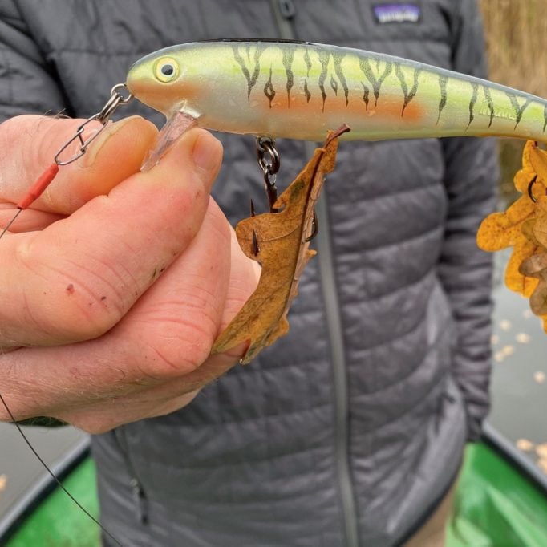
Give me the direct distance from the metal wire loop @ (95, 117) to the fishing lure @ (310, 109). I need it in mm. Around 63 millimetres, point to point.
What would the metal wire loop @ (95, 117) measure tip to tip? I need it in mm. Around 30 millimetres long.
